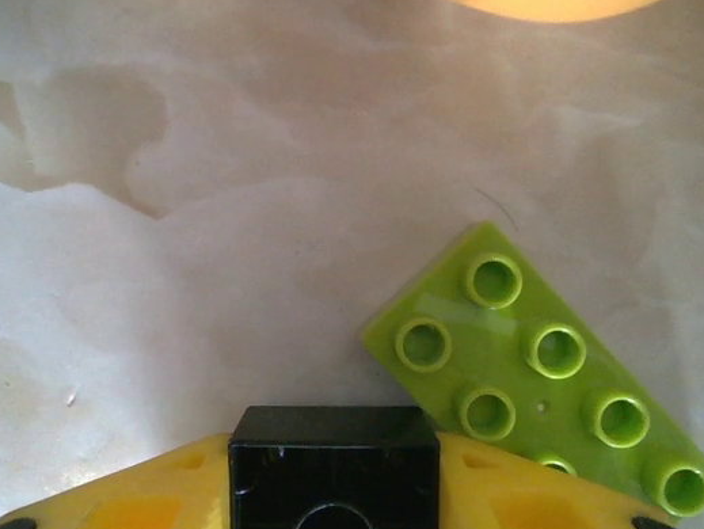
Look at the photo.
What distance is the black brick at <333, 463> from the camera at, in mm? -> 79
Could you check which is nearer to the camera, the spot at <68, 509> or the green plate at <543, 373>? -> spot at <68, 509>
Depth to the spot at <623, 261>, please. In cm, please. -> 10.6
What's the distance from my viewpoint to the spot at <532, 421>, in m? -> 0.093
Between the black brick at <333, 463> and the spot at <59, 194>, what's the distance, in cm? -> 7.3
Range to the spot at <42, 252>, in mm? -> 102
